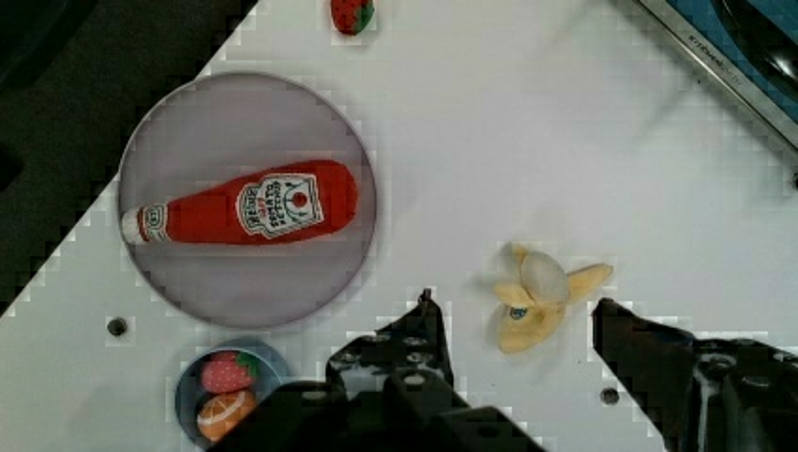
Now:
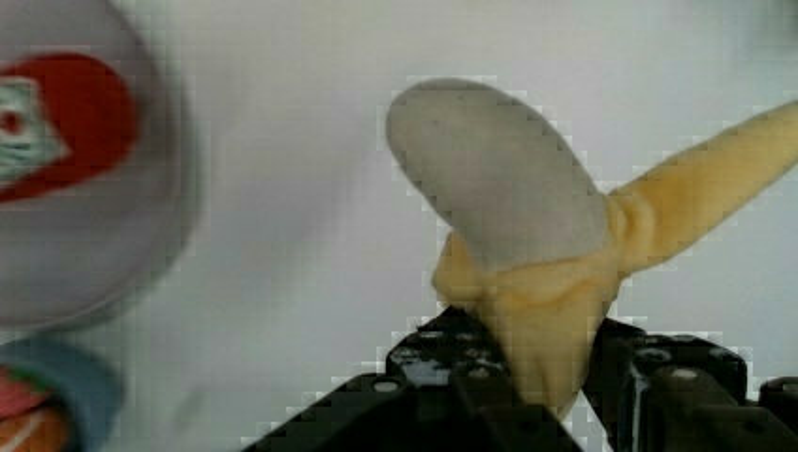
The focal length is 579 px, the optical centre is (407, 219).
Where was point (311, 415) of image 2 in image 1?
on the gripper
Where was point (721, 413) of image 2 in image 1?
on the gripper
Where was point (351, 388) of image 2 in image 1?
on the gripper
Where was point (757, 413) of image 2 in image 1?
on the gripper
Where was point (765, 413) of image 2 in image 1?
on the gripper
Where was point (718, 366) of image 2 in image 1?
on the gripper
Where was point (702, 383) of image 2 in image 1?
on the gripper
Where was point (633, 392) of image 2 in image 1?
on the gripper
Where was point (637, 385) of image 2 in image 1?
on the gripper
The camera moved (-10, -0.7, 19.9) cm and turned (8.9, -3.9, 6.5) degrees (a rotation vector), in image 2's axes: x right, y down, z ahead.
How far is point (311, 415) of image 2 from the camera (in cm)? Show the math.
Same point in image 1: it moves with the camera, so can't triangulate
Estimated depth ≈ 9.8 cm
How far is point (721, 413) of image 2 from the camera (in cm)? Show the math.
Same point in image 1: it moves with the camera, so can't triangulate
Estimated depth ≈ 9.1 cm
